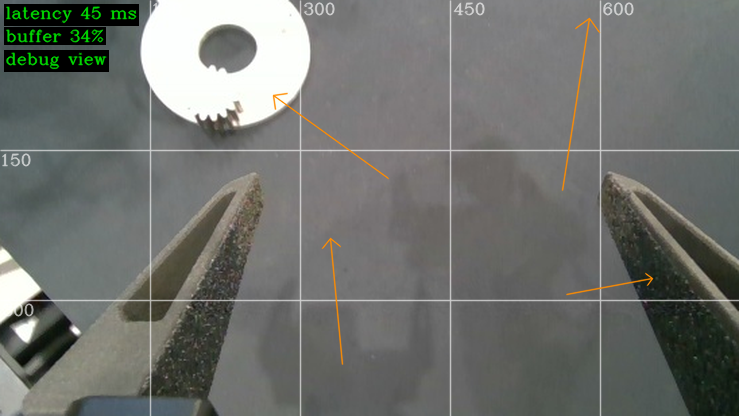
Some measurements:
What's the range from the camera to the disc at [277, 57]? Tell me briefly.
377 millimeters from the camera.
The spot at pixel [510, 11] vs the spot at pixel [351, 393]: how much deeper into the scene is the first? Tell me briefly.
My estimate is 74 millimeters.
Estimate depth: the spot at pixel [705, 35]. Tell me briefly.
The spot at pixel [705, 35] sits about 422 millimeters away.
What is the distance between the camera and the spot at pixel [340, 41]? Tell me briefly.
Roughly 393 millimeters.
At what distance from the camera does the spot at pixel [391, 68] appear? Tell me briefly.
The camera is 391 millimeters from the spot at pixel [391, 68].
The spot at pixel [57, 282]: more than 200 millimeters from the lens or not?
yes
